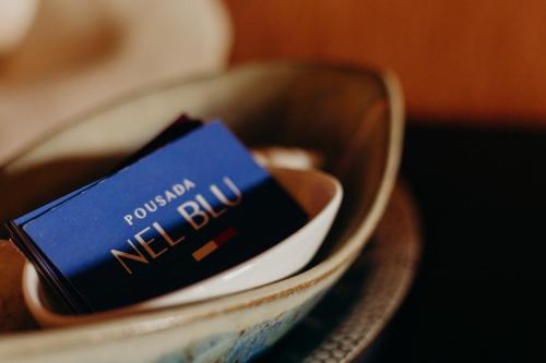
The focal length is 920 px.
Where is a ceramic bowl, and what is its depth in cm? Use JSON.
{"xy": [235, 277], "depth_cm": 29.7}
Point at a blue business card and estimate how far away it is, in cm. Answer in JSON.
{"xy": [159, 222], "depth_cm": 33.0}
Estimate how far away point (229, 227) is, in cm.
34.1
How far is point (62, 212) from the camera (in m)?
0.314
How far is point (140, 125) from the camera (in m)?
0.418
